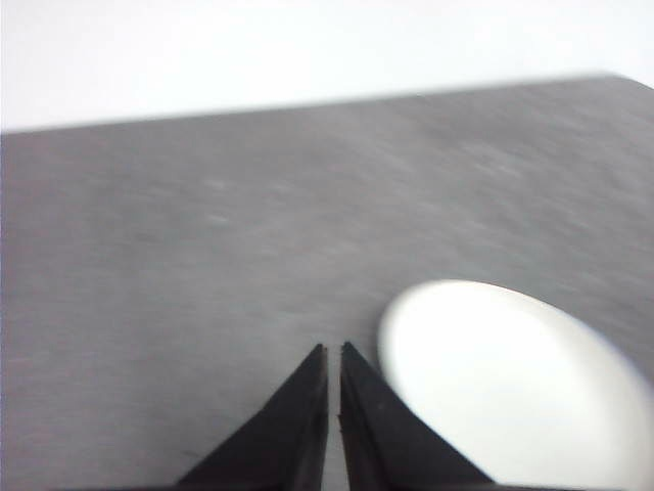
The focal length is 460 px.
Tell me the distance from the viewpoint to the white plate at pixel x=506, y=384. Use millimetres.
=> 389
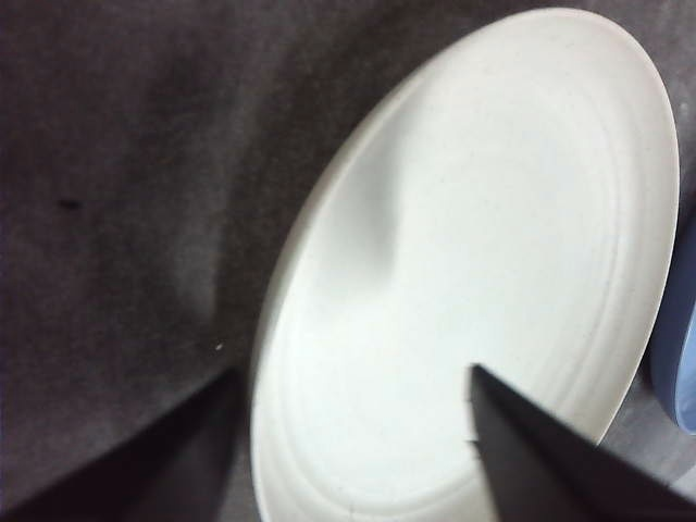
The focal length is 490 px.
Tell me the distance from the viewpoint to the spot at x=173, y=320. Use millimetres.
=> 122
